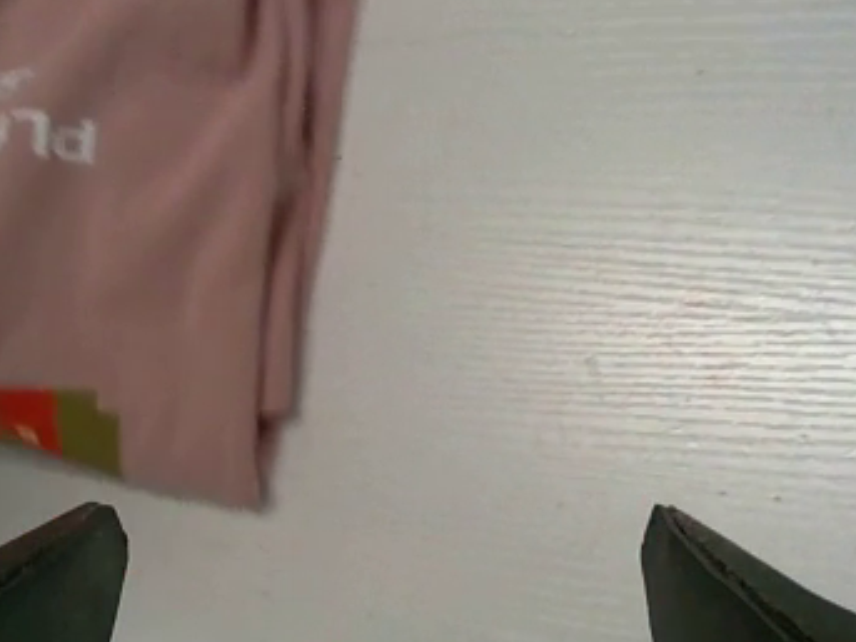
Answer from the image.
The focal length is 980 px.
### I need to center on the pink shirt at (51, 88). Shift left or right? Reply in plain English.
Left.

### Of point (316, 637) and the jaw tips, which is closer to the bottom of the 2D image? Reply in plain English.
Point (316, 637) is closer to the bottom edge than the jaw tips.

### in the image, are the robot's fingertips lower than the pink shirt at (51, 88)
Yes.

